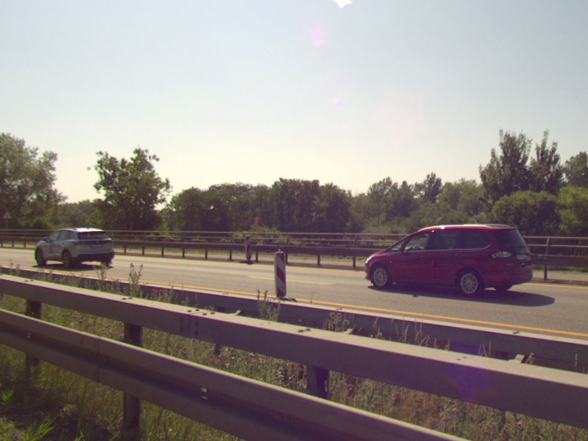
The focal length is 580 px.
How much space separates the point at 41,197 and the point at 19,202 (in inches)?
135

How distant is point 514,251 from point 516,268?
1.22 ft

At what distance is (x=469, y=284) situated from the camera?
13931 mm

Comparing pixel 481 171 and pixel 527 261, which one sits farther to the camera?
pixel 481 171

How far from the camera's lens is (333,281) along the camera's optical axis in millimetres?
18570

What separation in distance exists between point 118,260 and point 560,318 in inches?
725

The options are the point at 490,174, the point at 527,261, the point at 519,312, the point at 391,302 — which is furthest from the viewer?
the point at 490,174

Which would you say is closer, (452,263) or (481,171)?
(452,263)

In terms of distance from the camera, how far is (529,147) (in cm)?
2645

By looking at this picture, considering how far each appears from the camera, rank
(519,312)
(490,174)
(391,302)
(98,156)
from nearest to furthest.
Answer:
(519,312) → (391,302) → (490,174) → (98,156)

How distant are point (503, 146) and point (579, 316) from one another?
1735cm

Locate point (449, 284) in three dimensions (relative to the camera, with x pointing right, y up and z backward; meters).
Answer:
(3.94, -1.57, -14.36)

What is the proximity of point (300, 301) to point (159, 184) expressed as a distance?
38574 mm

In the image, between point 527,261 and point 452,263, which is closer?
point 527,261

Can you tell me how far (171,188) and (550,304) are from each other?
138 ft

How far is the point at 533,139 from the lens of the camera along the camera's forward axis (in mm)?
26252

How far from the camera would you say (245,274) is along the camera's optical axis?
22.1 meters

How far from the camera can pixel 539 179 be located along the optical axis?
83.0ft

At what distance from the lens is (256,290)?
55.2 ft

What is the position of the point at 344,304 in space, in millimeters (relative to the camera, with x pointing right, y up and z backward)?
(1217, -1917, -13803)

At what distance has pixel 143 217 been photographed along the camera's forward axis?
4867cm

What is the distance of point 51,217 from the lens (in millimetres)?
69212

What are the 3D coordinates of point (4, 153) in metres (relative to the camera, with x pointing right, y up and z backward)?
(-29.33, 6.64, -64.11)
